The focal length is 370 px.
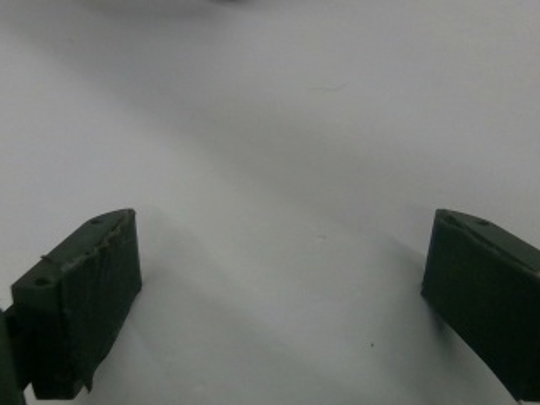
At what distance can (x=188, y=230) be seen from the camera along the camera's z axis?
0.109m

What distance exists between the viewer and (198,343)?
0.094m

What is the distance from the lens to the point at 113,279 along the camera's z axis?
73 millimetres

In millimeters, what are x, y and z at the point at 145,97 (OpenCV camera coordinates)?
(-46, -39, 134)

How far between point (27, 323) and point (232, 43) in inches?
5.03

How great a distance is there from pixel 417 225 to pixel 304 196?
35 millimetres

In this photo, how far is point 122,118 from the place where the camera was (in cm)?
12.8

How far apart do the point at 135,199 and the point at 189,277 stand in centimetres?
3.1

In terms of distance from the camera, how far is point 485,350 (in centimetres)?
7.3

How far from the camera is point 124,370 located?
90 millimetres

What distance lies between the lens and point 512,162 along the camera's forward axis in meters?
0.127

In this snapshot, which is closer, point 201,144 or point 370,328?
point 370,328

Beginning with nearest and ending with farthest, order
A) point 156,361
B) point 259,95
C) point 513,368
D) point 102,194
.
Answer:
point 513,368 → point 156,361 → point 102,194 → point 259,95

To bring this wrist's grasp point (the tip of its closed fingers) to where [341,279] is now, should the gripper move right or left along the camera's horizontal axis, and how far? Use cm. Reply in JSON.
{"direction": "right", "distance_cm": 1.8}

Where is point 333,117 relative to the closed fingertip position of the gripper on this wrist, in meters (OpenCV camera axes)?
(0.021, -0.037, 0.020)

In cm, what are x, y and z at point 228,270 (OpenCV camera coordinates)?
(-1.2, 1.9, 10.4)

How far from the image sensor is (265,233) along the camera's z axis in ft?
0.361

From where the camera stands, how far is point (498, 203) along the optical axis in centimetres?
12.0

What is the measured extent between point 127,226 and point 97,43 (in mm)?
105

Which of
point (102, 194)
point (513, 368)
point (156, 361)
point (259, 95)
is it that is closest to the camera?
point (513, 368)

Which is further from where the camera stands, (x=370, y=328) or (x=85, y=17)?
(x=85, y=17)

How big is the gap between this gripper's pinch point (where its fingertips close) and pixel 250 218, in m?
0.008

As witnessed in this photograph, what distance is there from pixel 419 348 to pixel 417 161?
60mm

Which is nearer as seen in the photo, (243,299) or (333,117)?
(243,299)

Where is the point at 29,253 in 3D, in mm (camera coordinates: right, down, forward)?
(-71, 15, 103)

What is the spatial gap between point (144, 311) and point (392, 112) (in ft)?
0.351

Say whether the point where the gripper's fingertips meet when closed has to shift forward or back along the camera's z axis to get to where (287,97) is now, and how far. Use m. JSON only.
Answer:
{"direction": "forward", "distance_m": 0.024}
